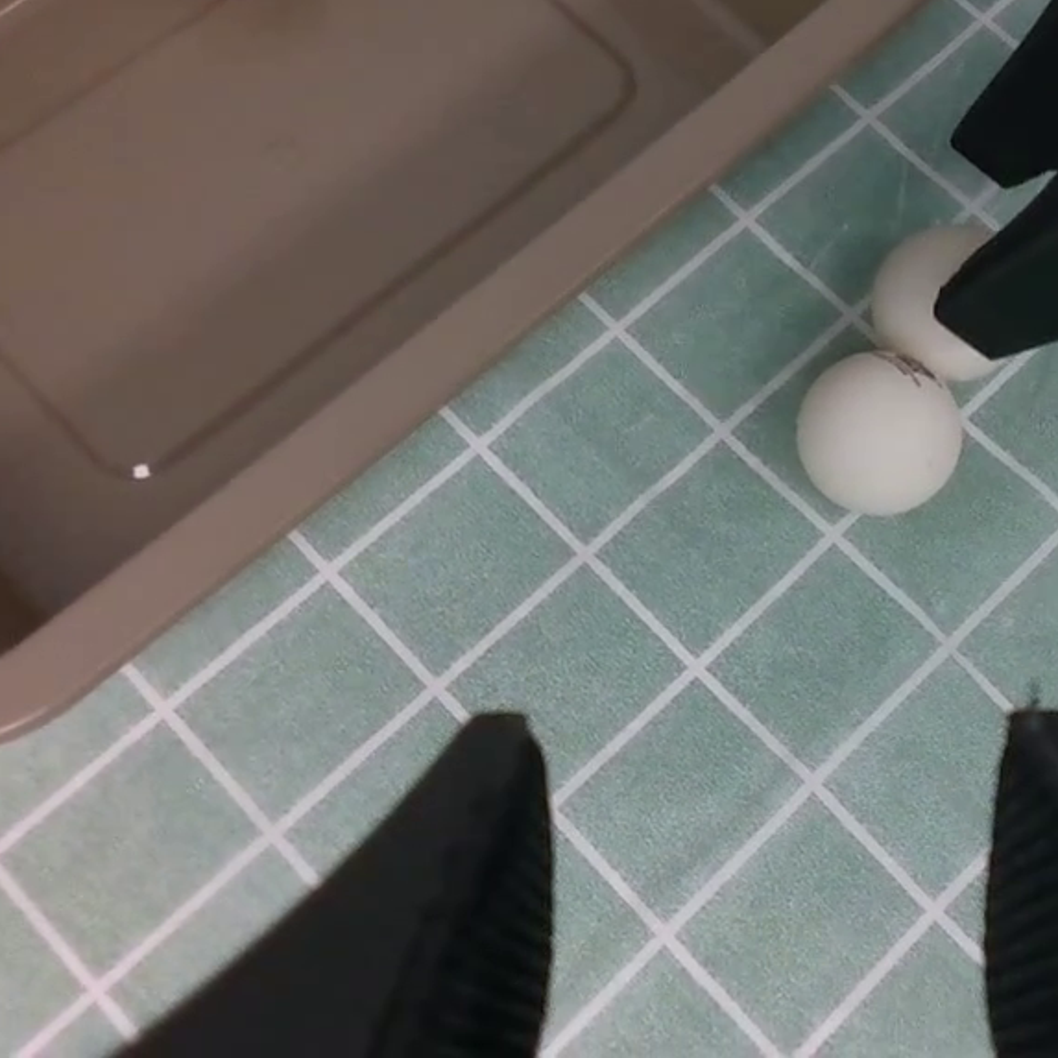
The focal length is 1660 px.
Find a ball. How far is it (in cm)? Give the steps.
Position in the image: (876, 408)
Endpoints: (820, 376), (936, 492)
Apparent size = sqrt((936 - 820)^2 + (492 - 376)^2) = 164 px
Actual size ≈ 3.8 cm
Depth = focal length * actual size / apparent size = 1660 * 3.8 / 164 = 38.5 cm
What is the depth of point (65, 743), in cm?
37.9
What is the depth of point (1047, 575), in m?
0.41
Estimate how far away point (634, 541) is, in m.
0.41
